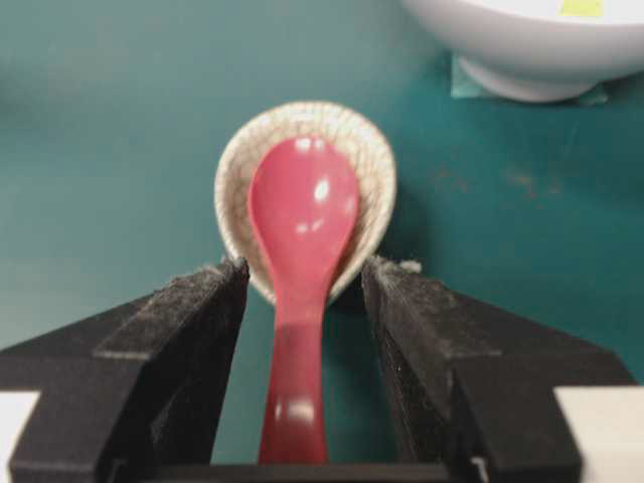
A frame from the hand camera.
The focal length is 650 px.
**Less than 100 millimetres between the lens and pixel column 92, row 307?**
No.

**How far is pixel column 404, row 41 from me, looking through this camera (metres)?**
0.313 metres or so.

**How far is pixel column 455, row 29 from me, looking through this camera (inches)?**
Approximately 9.1 inches.

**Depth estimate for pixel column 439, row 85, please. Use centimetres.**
It's 29.3 centimetres away.

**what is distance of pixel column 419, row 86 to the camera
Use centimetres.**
It's roughly 29.3 centimetres from the lens.

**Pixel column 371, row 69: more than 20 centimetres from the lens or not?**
Yes.

